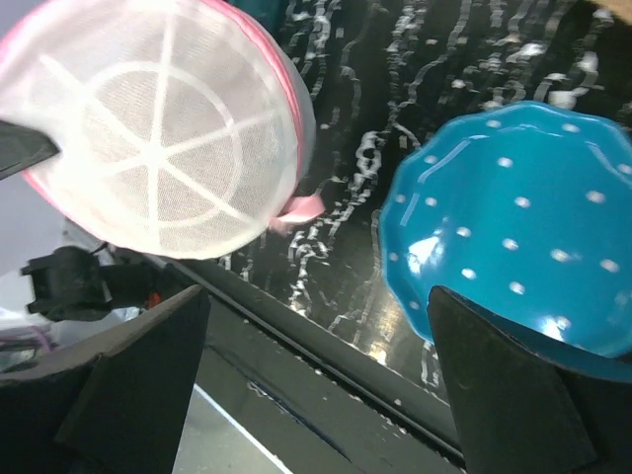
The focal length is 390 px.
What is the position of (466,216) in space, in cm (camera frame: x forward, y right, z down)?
(30.8, 11.7, -2.0)

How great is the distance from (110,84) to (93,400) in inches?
7.07

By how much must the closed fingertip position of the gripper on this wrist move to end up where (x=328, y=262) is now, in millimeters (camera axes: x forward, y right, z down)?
(246, 10, 2)

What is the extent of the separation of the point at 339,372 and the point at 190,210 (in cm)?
24.3

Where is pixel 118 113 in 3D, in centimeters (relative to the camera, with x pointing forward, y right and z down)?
(20.4, -10.8, -6.8)

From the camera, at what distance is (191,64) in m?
0.20

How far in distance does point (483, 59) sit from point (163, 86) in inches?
9.87

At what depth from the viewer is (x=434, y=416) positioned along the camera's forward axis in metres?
0.34

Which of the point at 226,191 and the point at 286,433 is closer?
the point at 226,191

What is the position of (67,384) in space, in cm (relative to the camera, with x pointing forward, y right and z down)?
(6.7, -4.4, 2.5)

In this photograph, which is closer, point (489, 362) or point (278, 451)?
point (489, 362)

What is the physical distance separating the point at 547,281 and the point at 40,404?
0.30 m

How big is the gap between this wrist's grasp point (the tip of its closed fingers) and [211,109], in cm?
12.2

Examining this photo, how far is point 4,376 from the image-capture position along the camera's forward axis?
0.211ft

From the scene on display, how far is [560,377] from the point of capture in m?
0.07

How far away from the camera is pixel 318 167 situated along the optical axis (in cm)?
40.4

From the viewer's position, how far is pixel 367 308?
14.52 inches

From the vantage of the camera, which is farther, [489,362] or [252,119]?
[252,119]

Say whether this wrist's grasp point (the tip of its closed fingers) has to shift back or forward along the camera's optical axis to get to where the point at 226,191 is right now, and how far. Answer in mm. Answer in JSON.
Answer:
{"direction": "forward", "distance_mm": 78}

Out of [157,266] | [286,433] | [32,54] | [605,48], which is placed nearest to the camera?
[32,54]

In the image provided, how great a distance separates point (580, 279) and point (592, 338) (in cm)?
3.9

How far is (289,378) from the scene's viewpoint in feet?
1.38

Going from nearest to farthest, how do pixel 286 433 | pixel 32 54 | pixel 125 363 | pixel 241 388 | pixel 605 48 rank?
pixel 125 363 < pixel 32 54 < pixel 605 48 < pixel 286 433 < pixel 241 388

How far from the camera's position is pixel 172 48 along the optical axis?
0.641 ft

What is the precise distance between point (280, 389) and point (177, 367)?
0.34 m

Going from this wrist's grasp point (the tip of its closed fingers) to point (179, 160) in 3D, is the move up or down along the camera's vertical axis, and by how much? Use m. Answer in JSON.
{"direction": "up", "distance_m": 0.065}

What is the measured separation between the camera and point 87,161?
0.712 ft
